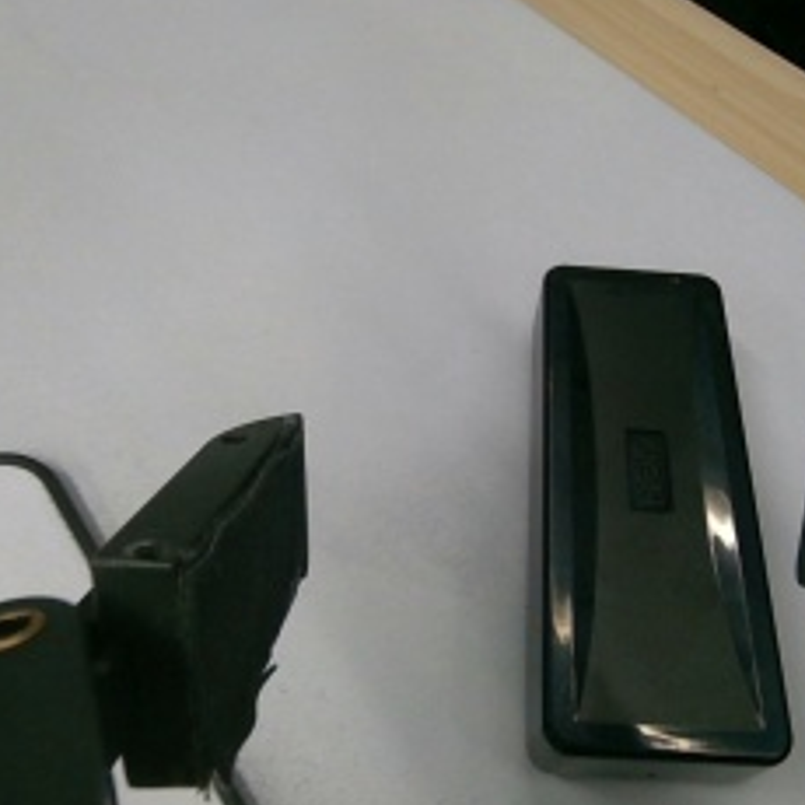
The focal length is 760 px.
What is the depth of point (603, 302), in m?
0.198
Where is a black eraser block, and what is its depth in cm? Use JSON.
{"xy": [656, 680], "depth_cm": 15.0}
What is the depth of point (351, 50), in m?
0.299
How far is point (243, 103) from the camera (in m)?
0.280
